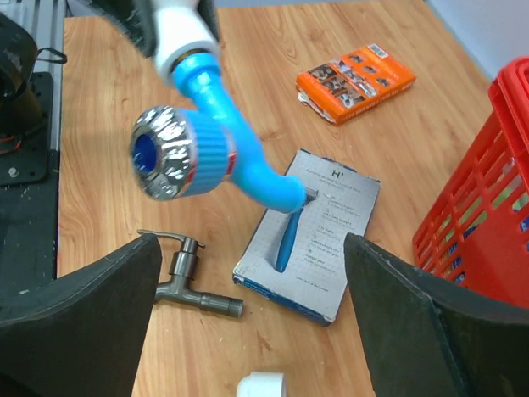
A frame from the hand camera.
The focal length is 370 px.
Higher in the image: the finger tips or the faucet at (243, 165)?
the faucet at (243, 165)
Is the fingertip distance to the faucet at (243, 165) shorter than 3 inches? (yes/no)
yes
